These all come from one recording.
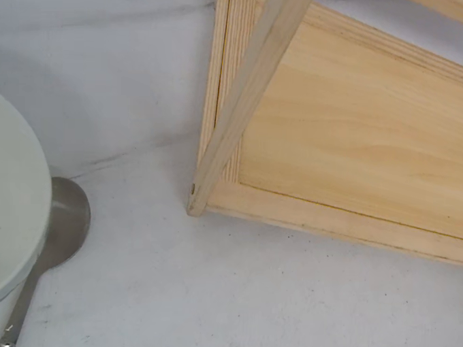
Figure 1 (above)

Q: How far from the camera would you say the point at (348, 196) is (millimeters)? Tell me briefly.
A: 331 millimetres or so.
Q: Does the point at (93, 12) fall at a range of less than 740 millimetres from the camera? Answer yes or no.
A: yes
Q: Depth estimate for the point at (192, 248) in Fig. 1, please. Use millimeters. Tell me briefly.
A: Roughly 307 millimetres from the viewpoint.
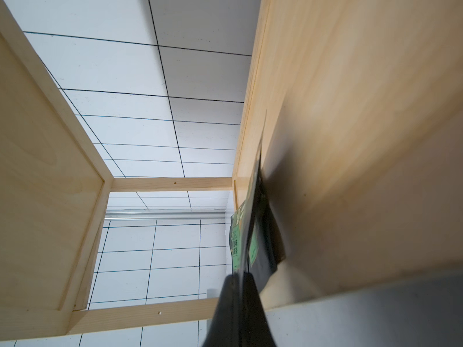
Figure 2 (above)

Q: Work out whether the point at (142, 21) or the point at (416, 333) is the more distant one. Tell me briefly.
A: the point at (142, 21)
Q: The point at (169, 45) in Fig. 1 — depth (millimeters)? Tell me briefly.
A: Estimated at 364 millimetres.
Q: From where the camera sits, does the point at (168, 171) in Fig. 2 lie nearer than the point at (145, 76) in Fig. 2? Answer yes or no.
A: no
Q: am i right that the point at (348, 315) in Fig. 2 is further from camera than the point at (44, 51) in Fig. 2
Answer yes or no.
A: no
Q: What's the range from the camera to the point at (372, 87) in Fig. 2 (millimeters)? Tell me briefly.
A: 48 millimetres or so.
